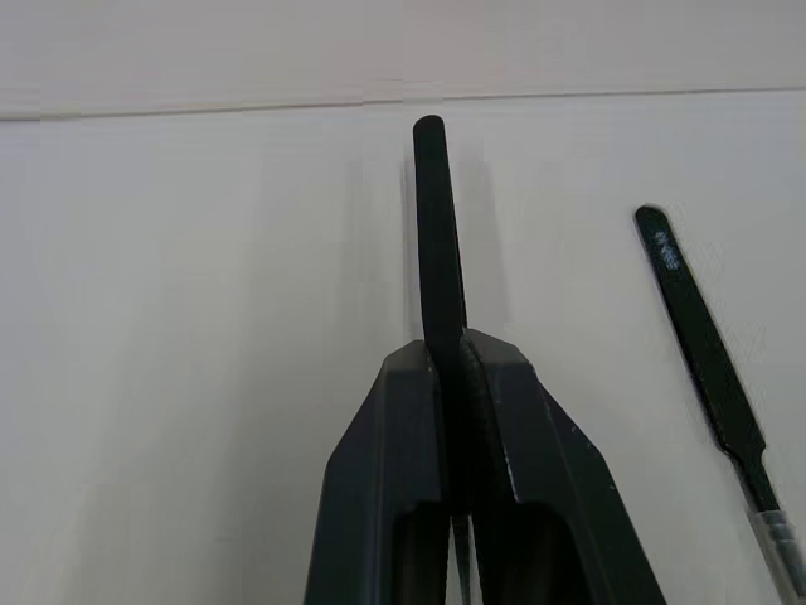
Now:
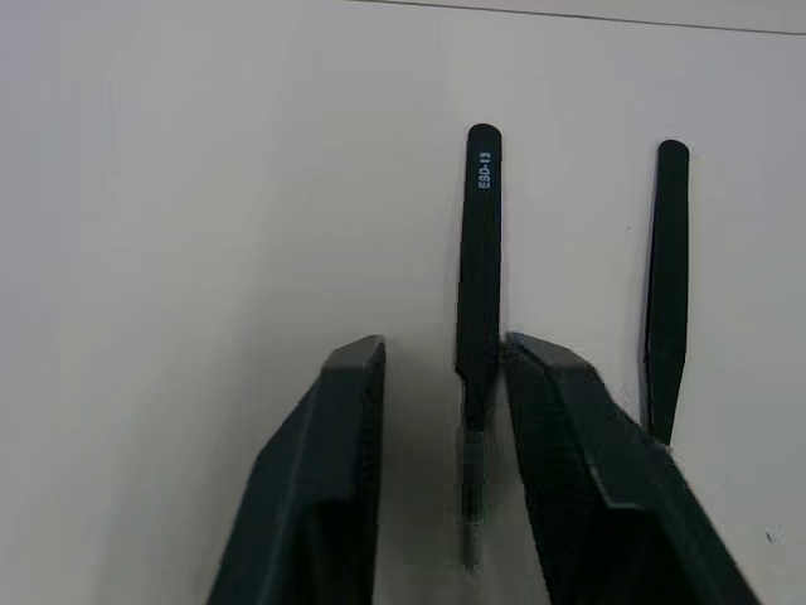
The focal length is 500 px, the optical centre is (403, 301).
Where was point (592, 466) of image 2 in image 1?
on the gripper
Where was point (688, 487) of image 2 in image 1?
on the gripper
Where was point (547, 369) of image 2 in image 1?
on the gripper
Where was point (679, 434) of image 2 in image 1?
out of view
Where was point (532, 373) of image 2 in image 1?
on the gripper
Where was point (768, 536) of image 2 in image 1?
out of view
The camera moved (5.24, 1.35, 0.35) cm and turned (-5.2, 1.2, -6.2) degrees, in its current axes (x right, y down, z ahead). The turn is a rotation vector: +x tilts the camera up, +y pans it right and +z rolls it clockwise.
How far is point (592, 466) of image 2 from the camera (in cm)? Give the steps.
In image 1: it moves with the camera, so can't triangulate
Depth by eye ≈ 5.8 cm
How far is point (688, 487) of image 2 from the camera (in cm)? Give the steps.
In image 1: it moves with the camera, so can't triangulate
Depth by eye ≈ 5.9 cm
